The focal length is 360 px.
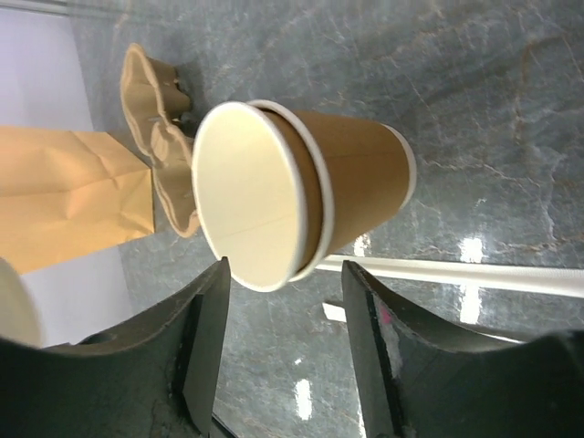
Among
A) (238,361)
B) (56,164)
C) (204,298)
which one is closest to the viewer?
(204,298)

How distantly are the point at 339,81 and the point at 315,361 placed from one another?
240 millimetres

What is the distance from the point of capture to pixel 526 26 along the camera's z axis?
15.6 centimetres

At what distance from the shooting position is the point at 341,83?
237mm

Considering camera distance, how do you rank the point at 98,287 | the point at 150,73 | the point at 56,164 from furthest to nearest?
the point at 98,287 → the point at 56,164 → the point at 150,73

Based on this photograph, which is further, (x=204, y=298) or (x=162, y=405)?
(x=204, y=298)

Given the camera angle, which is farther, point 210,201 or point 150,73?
point 150,73

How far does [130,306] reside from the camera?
800 millimetres

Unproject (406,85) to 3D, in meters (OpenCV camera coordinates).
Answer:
(0.067, -0.077, 0.204)

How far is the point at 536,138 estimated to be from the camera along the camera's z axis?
0.163 meters

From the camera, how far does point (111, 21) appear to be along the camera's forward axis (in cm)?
51.6

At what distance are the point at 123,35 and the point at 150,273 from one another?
38.3 centimetres

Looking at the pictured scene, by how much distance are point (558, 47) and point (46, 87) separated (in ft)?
2.805

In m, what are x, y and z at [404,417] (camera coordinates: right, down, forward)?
(0.024, 0.041, 0.073)

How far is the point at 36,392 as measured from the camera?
0.136 feet

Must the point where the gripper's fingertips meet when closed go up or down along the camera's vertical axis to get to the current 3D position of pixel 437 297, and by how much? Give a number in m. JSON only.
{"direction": "down", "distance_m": 0.027}

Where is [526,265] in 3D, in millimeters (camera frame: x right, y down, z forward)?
(118, 23, 177)

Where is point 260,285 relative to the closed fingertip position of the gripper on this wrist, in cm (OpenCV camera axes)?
(-1.2, 1.0, 1.8)

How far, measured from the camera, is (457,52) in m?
0.180

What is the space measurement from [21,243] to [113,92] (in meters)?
0.280

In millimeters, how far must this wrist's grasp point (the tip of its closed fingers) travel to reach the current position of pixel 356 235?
46

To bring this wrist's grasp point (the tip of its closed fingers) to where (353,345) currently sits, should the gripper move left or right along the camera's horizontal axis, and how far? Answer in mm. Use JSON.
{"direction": "right", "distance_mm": 25}

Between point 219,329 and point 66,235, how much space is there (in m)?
0.431

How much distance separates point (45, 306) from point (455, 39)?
89.6 centimetres

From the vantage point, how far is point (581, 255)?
15.9 cm

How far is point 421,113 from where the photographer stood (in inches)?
7.91
